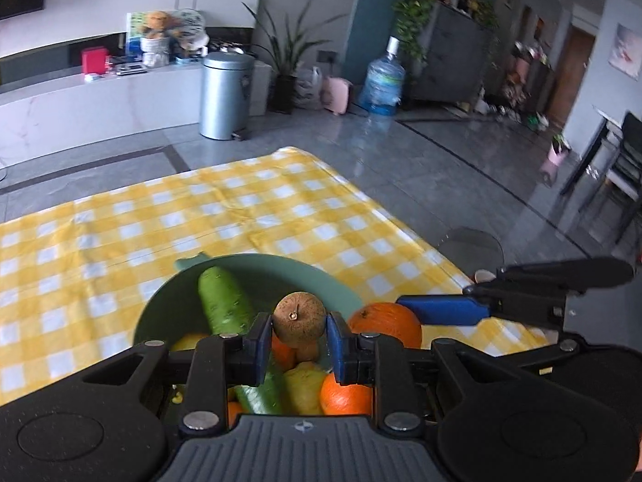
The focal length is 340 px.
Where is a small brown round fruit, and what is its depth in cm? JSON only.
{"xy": [300, 314], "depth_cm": 15.2}
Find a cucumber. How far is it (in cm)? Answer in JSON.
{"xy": [228, 310], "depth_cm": 24.2}
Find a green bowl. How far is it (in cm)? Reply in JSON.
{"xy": [267, 277], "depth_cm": 31.9}
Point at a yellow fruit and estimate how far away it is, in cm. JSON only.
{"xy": [305, 381], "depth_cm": 24.3}
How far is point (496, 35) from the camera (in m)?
2.74
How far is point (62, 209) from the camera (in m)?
0.42
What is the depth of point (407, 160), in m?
1.78
